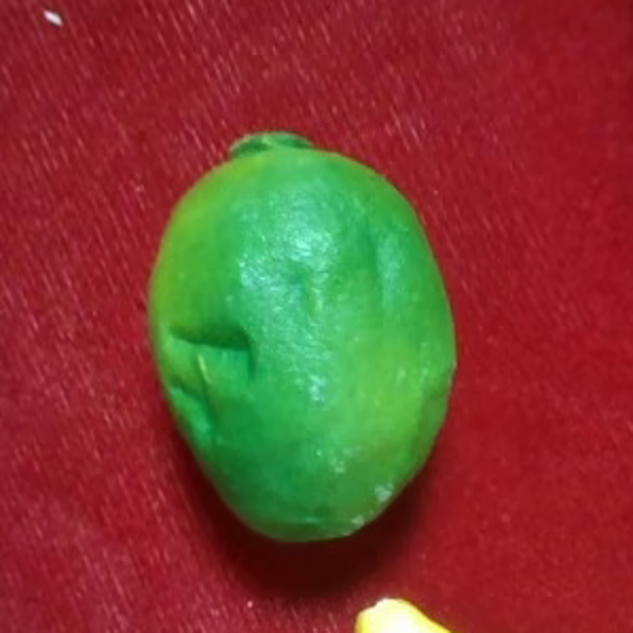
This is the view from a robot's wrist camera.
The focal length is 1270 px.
Determine the physical width of the lime @ 305,339. Answer in inches. No need to be exact. Return JSON. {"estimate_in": 2}
